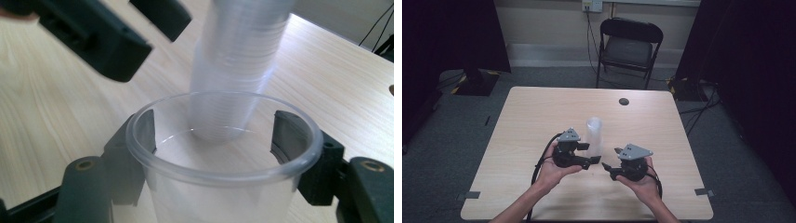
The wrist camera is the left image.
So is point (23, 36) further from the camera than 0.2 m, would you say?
yes
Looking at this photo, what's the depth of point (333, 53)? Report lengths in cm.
Point (333, 53) sits about 37 cm away.
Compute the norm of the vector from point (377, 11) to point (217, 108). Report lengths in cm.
Approximately 151 cm.
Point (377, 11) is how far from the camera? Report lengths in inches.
Estimated at 45 in.
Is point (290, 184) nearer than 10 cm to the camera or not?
yes
